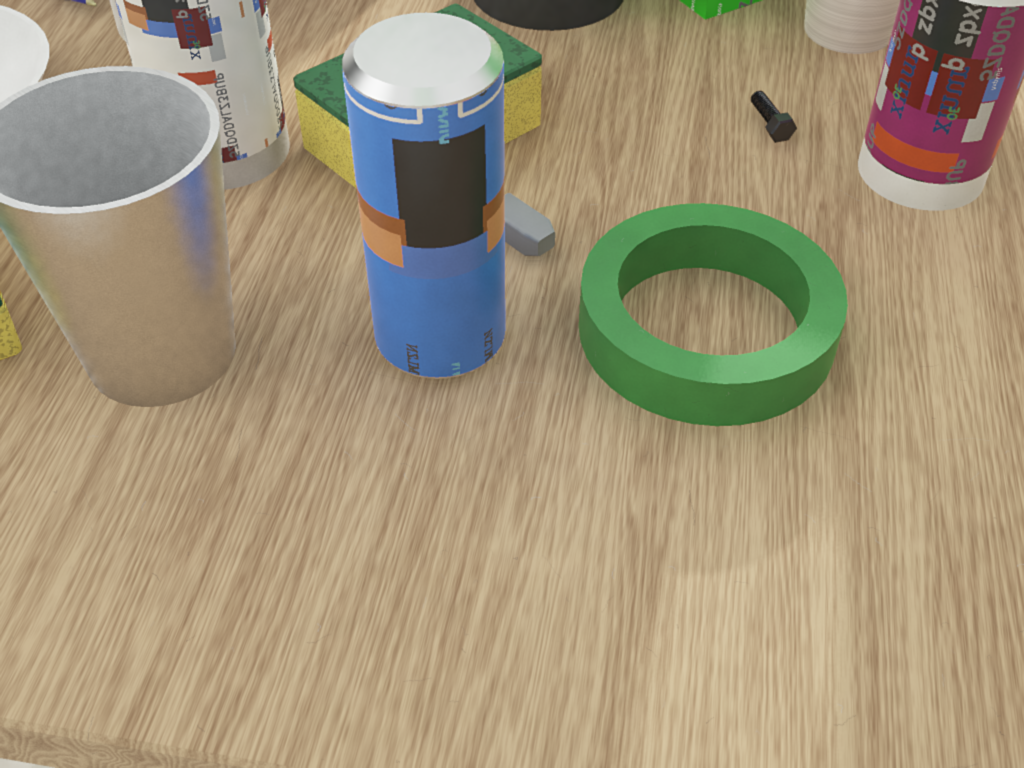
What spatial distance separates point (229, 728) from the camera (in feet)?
1.213

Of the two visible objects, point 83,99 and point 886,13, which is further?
point 886,13

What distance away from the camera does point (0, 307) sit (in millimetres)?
462

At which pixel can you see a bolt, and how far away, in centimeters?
(773, 118), 57.1 centimeters

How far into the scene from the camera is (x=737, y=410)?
0.447 metres

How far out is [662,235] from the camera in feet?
1.628

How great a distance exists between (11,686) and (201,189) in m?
0.173

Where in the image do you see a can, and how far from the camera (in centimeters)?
[430,189], 39.7 centimeters

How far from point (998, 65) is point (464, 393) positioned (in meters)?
0.257

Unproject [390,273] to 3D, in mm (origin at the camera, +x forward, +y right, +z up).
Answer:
(430, -44, 40)

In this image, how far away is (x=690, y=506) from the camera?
42.8cm

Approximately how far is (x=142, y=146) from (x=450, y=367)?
143 millimetres

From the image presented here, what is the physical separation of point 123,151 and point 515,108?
192 millimetres

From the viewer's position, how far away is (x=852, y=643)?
390 mm

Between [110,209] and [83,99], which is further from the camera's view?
[83,99]

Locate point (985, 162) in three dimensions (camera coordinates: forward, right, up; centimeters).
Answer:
(52.9, 21.1, 9.9)

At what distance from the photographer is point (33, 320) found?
19.41 inches

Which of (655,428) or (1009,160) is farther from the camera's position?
(1009,160)

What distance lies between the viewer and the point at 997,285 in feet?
1.665
